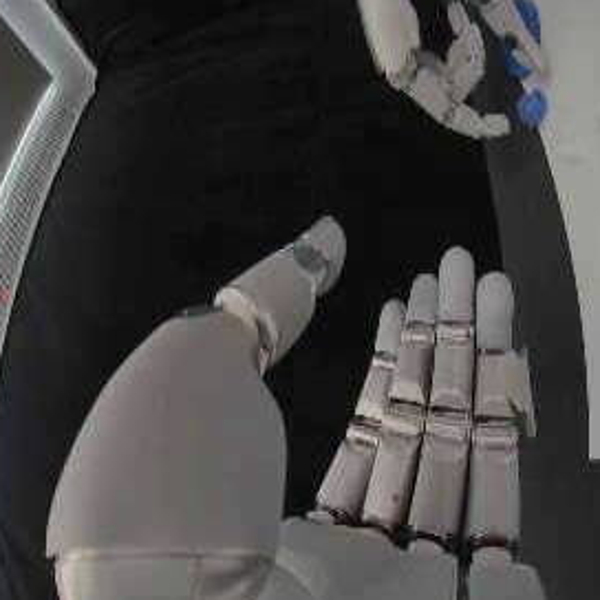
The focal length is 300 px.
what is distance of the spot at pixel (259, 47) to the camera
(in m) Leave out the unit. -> 0.879
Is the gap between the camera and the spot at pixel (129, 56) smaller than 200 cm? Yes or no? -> yes
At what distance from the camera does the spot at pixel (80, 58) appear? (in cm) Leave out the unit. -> 97.4
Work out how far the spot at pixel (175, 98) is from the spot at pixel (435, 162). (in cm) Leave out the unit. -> 79.6
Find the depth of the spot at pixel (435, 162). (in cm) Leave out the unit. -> 62.6
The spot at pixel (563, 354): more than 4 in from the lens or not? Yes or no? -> yes
